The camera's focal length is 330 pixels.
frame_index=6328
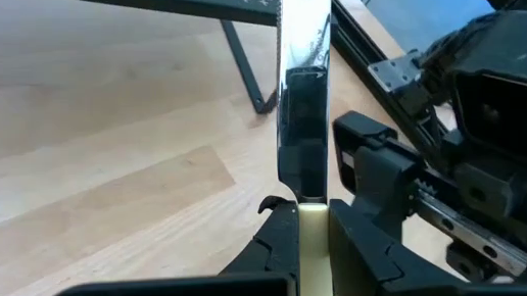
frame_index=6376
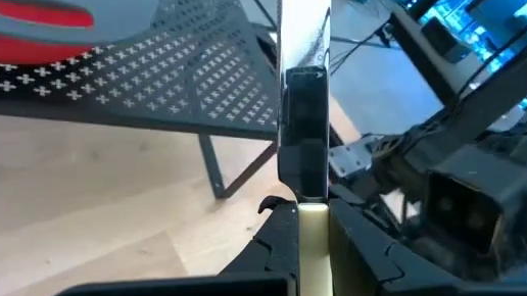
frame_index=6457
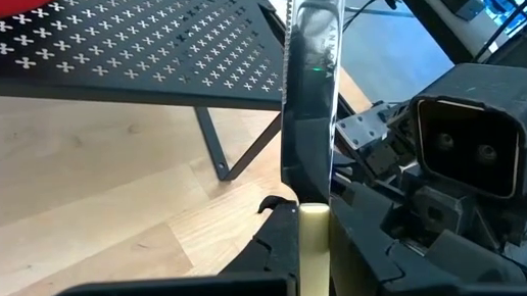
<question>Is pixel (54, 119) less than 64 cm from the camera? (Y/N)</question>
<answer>Y</answer>
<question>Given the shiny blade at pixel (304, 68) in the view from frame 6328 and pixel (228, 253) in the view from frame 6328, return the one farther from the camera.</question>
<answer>Pixel (228, 253) in the view from frame 6328</answer>
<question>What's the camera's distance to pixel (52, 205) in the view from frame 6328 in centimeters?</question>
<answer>~24.8 cm</answer>
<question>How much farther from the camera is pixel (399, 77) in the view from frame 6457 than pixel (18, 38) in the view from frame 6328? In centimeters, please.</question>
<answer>256.2 cm</answer>
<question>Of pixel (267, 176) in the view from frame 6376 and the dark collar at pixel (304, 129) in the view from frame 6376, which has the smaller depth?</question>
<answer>The dark collar at pixel (304, 129) in the view from frame 6376</answer>
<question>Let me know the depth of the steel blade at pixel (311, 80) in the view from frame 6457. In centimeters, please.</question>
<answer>~9.5 cm</answer>
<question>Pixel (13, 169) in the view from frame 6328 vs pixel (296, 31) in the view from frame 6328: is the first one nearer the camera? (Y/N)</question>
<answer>N</answer>
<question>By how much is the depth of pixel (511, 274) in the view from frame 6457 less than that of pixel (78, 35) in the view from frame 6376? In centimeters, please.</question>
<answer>2.8 cm</answer>
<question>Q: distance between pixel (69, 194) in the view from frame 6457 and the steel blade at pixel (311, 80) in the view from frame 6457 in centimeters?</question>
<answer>~25.4 cm</answer>
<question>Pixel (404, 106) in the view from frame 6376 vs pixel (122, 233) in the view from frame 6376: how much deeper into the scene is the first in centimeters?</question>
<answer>~279.5 cm</answer>
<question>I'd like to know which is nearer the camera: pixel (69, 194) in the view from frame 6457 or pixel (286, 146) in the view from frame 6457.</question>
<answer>Pixel (286, 146) in the view from frame 6457</answer>
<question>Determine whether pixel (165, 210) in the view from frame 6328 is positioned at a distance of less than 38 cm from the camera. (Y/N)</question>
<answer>Y</answer>
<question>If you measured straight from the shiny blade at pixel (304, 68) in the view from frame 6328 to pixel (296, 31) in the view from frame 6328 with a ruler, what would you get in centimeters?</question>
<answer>~1.1 cm</answer>
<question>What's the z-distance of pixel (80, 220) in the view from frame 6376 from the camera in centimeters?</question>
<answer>~30.2 cm</answer>
